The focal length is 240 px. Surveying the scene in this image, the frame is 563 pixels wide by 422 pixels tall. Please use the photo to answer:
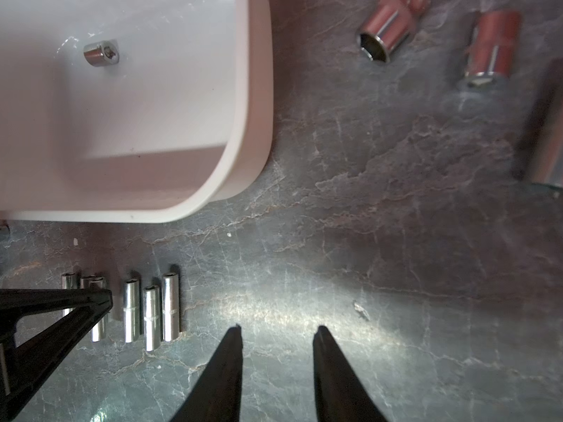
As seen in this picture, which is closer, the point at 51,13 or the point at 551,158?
the point at 551,158

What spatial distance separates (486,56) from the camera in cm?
10.8

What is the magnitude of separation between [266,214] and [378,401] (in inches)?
4.97

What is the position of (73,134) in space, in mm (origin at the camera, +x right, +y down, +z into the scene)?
(-194, -67, 214)

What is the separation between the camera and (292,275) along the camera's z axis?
15.8 cm

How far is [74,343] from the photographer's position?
0.165 m

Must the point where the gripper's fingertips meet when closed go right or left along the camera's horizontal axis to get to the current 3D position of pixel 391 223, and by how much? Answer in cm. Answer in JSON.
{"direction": "right", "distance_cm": 6.6}

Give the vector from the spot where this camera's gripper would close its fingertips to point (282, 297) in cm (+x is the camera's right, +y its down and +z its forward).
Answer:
(0.3, 0.5, 6.5)

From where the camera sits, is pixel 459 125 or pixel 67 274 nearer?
pixel 459 125

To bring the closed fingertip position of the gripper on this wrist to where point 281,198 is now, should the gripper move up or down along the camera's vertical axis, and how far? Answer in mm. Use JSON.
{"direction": "up", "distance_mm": 57}

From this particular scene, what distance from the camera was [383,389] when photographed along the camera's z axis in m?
0.144

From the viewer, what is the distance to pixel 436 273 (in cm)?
13.3

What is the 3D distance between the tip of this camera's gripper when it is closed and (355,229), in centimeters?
7.8

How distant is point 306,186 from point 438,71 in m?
0.090

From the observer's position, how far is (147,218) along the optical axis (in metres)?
0.108

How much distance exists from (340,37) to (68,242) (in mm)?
289

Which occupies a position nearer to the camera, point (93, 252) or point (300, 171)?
point (300, 171)

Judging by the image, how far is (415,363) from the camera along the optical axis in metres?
0.138

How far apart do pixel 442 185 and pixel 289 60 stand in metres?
0.114

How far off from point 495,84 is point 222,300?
0.659ft

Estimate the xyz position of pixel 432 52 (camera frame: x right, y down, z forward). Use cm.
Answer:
(8.1, -7.9, 12.8)

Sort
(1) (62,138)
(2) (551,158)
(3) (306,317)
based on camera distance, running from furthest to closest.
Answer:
(1) (62,138) > (3) (306,317) > (2) (551,158)

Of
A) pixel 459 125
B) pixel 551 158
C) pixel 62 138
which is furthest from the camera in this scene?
pixel 62 138

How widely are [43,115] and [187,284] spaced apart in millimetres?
201

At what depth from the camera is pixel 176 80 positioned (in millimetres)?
176

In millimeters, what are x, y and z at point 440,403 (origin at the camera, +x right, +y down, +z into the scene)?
(88, 100, 135)

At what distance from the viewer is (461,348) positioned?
0.131 metres
